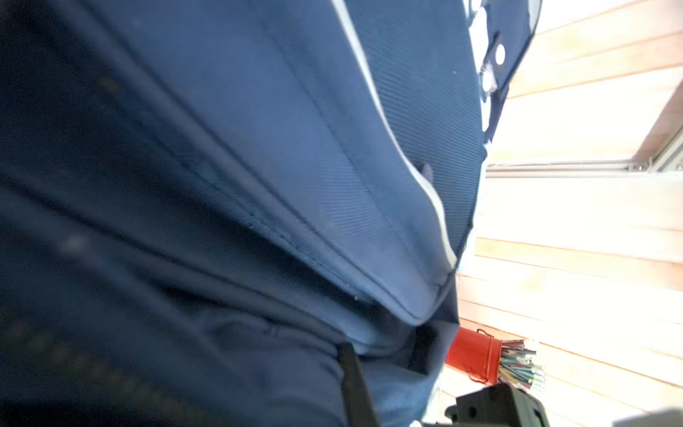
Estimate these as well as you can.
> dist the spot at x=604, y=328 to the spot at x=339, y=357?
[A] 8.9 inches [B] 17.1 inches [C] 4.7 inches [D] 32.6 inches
[D] 32.6 inches
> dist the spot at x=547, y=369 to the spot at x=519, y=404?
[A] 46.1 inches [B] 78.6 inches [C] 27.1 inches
[C] 27.1 inches
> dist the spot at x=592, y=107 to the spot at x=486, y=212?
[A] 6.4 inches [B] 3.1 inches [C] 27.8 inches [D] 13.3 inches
[D] 13.3 inches
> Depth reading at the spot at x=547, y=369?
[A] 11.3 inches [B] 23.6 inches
[B] 23.6 inches
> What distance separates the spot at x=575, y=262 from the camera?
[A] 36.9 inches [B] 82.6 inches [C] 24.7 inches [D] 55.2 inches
[C] 24.7 inches
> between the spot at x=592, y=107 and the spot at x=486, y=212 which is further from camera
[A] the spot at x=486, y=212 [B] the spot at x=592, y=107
[A] the spot at x=486, y=212
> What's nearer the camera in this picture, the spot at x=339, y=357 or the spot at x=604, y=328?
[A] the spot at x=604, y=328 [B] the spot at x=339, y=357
[B] the spot at x=339, y=357
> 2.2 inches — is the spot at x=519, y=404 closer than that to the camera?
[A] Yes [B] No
[B] No
